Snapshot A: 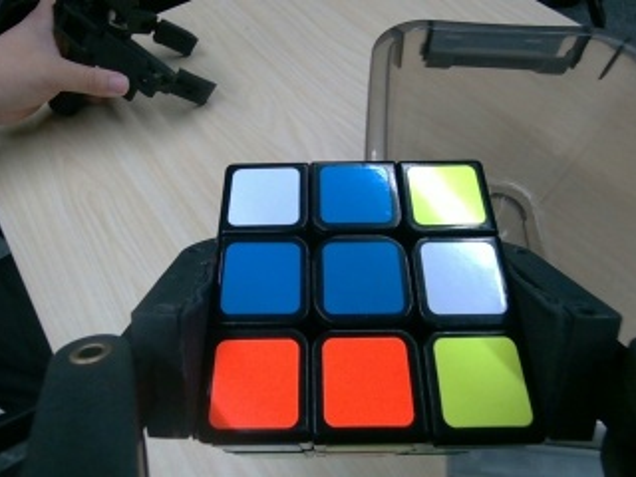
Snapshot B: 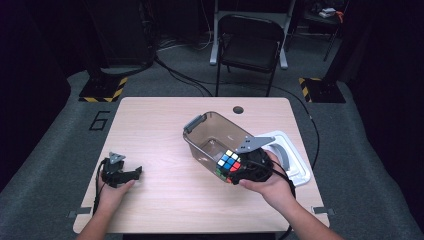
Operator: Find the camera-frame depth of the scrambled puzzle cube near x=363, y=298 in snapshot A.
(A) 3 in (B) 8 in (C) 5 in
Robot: (A)
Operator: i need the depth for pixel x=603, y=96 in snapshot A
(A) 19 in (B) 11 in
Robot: (B)
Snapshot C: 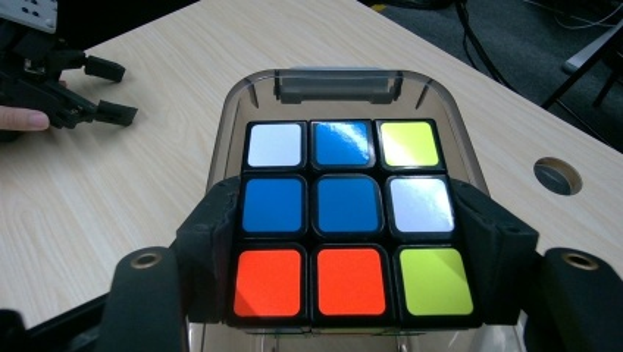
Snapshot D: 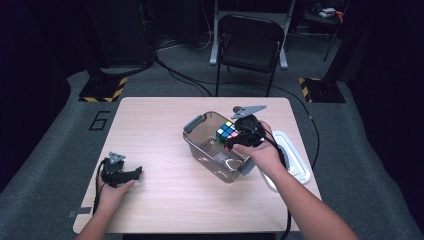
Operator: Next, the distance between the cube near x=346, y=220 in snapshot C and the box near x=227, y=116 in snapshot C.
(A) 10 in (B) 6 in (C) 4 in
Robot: (B)
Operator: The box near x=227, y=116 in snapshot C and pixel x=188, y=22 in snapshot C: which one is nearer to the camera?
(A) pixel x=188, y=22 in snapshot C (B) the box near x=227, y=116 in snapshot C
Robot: (B)
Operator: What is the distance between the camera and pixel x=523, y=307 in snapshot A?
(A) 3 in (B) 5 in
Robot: (A)
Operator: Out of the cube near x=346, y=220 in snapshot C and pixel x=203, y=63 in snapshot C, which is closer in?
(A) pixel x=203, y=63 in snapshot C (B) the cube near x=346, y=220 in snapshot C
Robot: (B)
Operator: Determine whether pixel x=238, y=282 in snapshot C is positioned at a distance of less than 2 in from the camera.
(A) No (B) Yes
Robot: (A)
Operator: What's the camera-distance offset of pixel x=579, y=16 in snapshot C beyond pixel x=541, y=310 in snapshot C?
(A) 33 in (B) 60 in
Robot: (B)
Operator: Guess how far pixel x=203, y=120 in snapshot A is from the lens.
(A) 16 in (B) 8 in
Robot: (A)
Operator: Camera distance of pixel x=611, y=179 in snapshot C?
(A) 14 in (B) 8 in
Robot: (A)
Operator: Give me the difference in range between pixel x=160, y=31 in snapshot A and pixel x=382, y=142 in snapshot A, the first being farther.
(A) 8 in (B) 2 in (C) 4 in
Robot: (A)
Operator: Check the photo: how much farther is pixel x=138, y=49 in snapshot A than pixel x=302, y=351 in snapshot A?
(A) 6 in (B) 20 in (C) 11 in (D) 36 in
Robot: (C)
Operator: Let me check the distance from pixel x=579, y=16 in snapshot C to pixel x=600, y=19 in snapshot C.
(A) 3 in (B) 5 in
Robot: (A)
